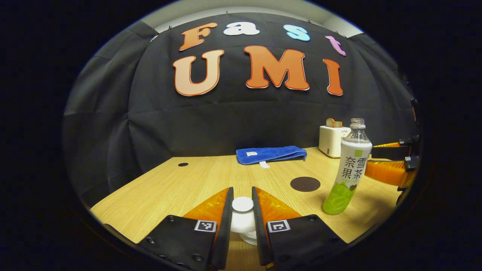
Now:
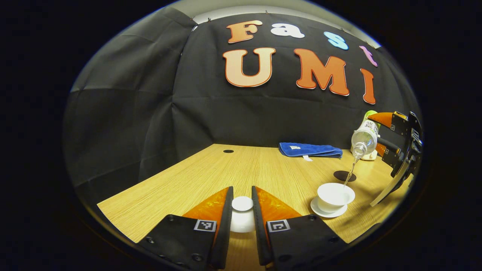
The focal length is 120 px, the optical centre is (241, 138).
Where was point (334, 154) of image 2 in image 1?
[296, 156]
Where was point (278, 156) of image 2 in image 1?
[233, 165]
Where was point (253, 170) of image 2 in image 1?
[198, 184]
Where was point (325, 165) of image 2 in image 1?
[283, 171]
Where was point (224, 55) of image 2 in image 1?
[174, 64]
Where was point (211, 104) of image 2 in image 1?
[163, 117]
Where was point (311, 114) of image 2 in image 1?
[266, 115]
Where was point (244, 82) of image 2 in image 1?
[192, 90]
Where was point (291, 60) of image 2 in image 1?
[240, 59]
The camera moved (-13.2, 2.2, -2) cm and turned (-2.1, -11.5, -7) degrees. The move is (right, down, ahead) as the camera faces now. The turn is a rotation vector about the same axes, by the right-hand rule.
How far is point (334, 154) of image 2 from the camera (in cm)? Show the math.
In image 1: (296, 156)
Lens distortion: too large to triangulate
Depth: about 49.0 cm
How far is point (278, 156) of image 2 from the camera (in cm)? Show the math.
In image 1: (233, 165)
Lens distortion: too large to triangulate
Depth: about 59.2 cm
